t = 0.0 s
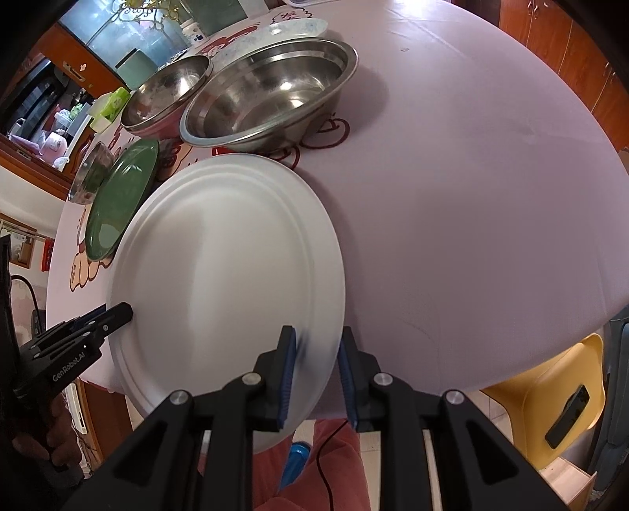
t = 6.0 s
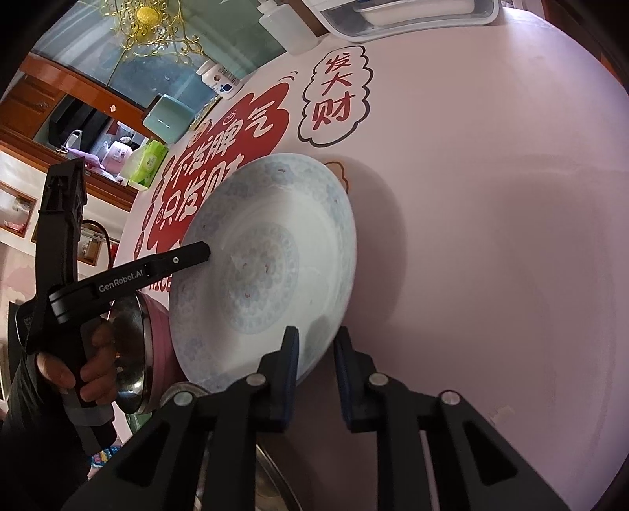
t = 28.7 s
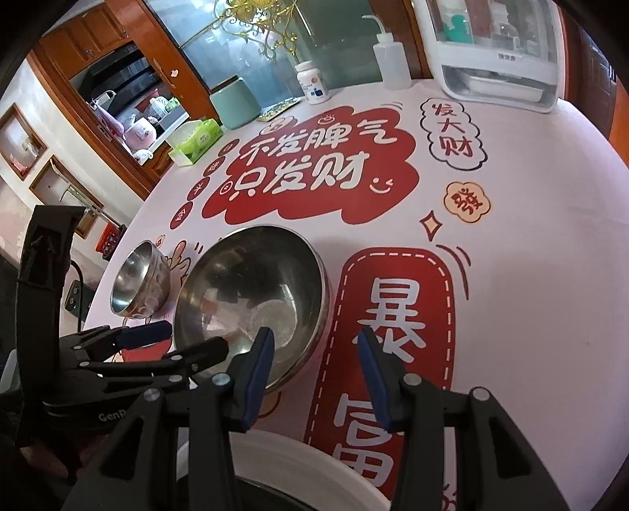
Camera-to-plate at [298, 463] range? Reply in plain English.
I'd say 122 mm.
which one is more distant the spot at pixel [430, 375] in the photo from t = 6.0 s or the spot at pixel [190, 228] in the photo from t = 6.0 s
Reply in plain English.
the spot at pixel [190, 228] in the photo from t = 6.0 s
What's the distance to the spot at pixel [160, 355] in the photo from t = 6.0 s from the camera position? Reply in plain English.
Around 149 mm.
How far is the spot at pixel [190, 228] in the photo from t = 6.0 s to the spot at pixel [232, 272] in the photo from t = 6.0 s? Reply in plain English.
My estimate is 65 mm.
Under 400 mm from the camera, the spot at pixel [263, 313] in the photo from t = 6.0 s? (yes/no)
yes
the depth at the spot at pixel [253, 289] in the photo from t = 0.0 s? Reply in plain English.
The depth is 147 mm.
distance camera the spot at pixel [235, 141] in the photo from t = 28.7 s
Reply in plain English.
I'd estimate 477 mm.
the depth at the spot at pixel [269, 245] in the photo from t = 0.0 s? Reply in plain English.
Its depth is about 150 mm.
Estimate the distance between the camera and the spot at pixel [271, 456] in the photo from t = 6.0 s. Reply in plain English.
About 130 mm from the camera.
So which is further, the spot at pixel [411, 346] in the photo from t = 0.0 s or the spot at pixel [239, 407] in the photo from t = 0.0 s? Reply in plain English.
Probably the spot at pixel [411, 346] in the photo from t = 0.0 s.
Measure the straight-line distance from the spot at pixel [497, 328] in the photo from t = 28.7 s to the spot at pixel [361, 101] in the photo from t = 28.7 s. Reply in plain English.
Approximately 443 mm.
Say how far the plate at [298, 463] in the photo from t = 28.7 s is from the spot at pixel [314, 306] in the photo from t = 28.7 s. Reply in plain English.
Just about 112 mm.
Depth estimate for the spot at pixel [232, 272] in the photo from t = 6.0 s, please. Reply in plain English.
The depth is 185 mm.
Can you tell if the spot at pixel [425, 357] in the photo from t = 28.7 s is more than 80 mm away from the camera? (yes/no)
yes
